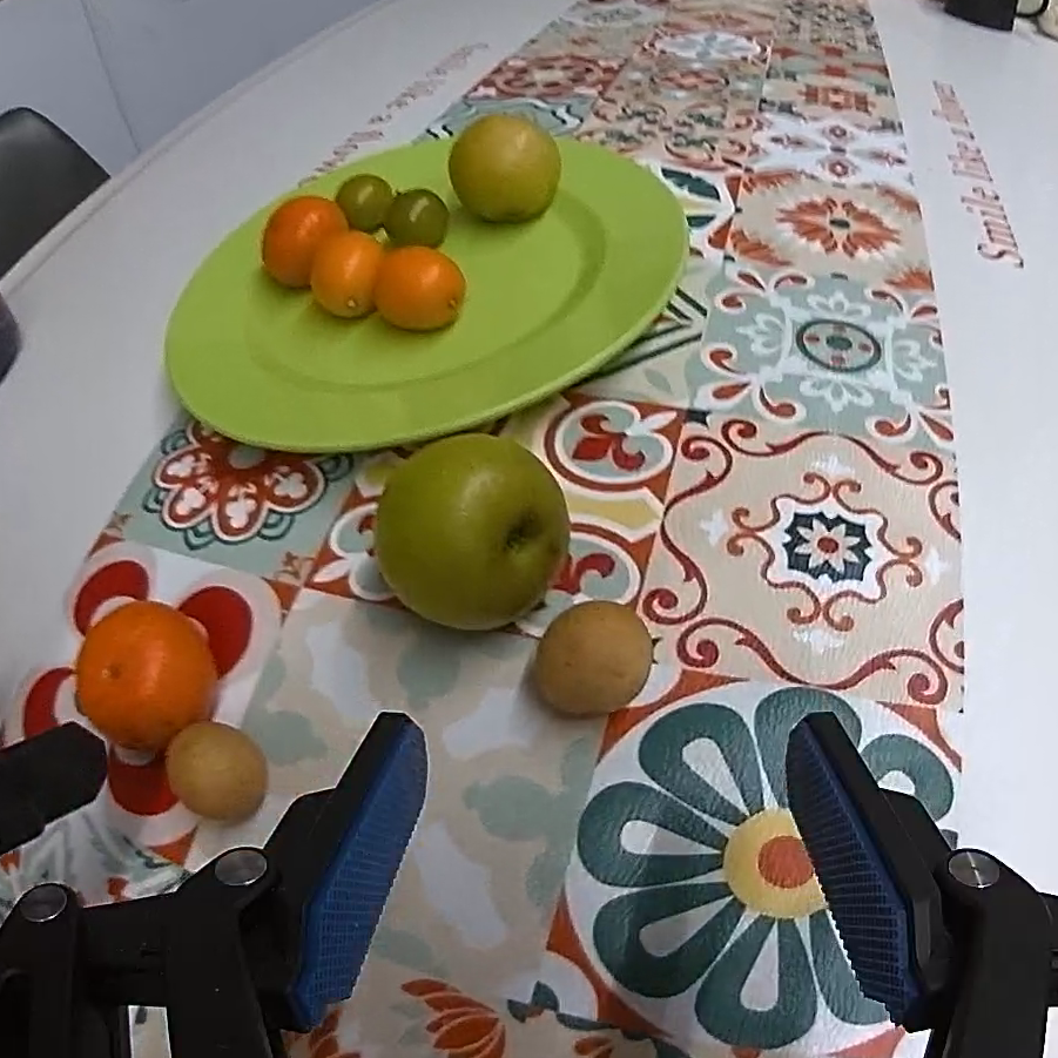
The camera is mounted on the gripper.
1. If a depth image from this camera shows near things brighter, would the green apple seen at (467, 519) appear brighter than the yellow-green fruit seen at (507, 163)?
yes
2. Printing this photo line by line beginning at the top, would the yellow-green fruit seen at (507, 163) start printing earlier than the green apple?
yes
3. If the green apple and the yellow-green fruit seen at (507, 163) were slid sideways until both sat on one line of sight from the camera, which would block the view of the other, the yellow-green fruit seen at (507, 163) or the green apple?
the green apple
